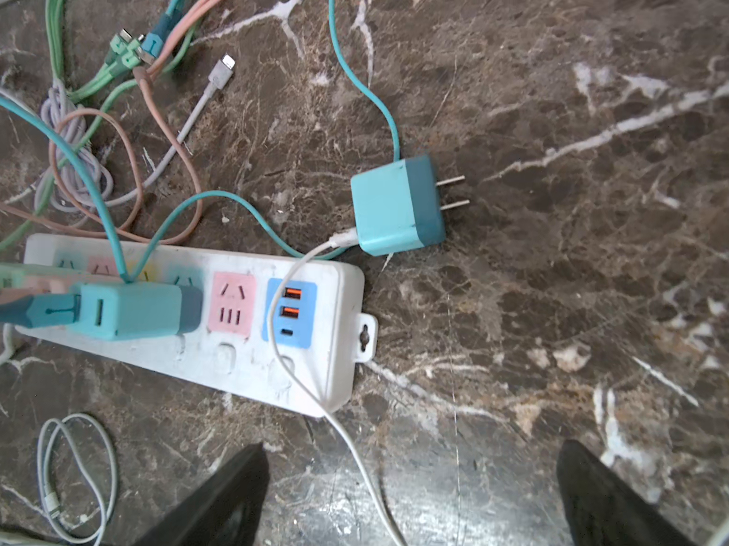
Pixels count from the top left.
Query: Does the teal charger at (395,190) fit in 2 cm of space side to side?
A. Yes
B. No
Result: B
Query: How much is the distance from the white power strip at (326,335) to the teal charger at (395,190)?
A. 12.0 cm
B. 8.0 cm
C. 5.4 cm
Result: B
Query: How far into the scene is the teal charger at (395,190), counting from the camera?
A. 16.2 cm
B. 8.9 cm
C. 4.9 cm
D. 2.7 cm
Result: A
